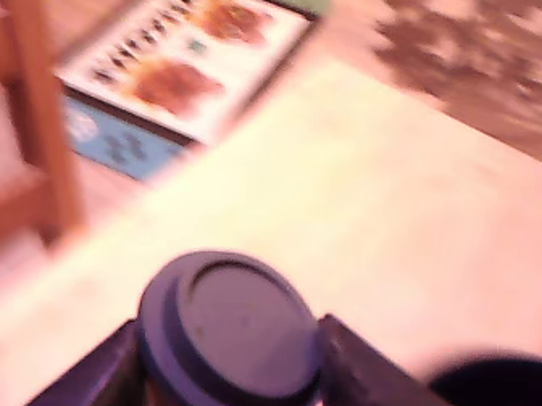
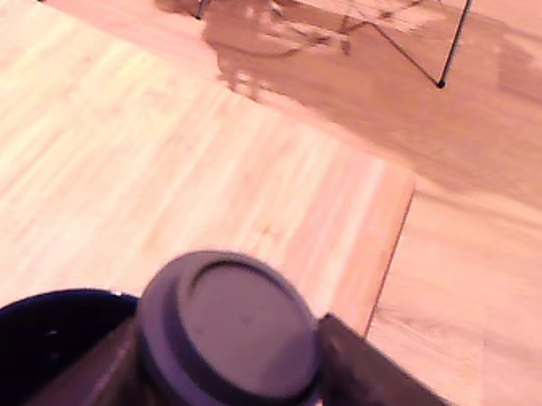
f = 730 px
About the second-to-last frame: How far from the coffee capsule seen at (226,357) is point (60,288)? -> Roughly 213mm.
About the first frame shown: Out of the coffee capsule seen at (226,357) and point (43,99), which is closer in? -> I'd say the coffee capsule seen at (226,357).
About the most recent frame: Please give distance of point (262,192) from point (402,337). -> It's about 938mm.
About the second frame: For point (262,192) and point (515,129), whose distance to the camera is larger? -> Point (515,129) is further away.
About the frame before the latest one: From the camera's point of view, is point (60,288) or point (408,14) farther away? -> Point (408,14) is further.
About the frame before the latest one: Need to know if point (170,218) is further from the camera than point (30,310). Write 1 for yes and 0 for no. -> 1
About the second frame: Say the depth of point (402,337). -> I'd estimate 1246mm.
